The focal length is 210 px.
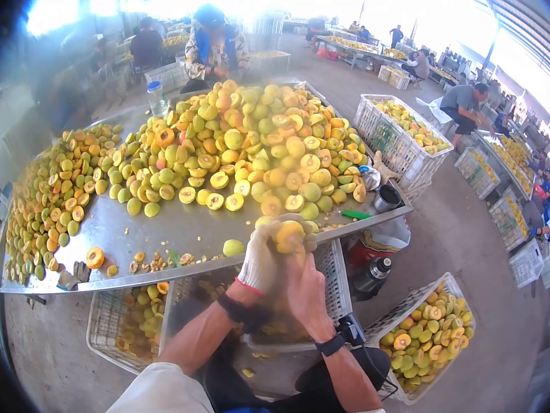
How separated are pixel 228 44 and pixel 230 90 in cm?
82.9

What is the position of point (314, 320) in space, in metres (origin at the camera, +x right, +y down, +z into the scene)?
(0.065, 0.196, 0.322)

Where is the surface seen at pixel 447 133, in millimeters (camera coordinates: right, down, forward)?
(2586, -1126, 2247)

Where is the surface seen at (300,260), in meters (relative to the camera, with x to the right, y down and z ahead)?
(0.045, 0.095, 0.361)

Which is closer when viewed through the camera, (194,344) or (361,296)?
(194,344)

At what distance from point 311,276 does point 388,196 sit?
0.609 meters

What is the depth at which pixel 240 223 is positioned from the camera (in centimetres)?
64.5

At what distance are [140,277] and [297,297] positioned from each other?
0.418 m

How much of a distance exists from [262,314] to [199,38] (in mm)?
1621

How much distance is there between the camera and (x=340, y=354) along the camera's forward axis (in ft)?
0.967

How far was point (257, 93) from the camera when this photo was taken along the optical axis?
2.334 feet

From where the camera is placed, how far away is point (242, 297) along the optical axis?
0.329m

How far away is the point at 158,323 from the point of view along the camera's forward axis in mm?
662

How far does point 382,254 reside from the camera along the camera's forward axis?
89.9 centimetres

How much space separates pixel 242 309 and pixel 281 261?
11.2 centimetres

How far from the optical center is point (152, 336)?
0.625 metres

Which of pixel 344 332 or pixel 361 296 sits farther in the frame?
pixel 361 296

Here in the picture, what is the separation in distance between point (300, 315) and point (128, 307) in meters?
0.862

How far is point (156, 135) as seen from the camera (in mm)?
709

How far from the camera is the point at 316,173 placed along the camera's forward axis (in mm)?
730
